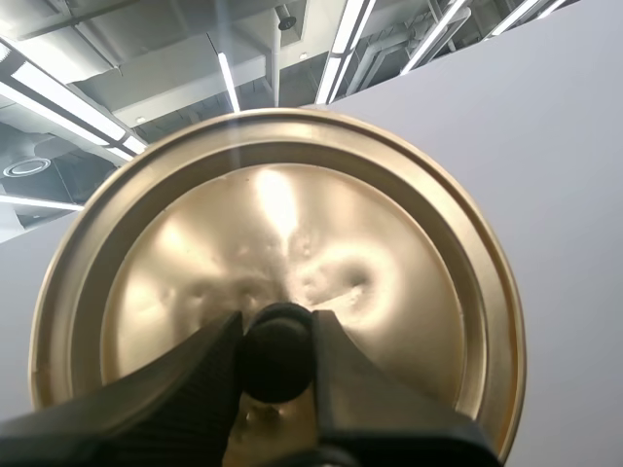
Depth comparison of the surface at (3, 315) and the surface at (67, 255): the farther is the surface at (3, 315).
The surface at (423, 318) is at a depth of 142 mm.
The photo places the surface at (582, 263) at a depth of 399 mm.
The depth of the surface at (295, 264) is 144 mm.
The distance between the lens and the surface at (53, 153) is 2614 mm.
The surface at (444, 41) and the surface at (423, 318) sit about 3238 mm from each other.
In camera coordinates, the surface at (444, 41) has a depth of 2867 mm.
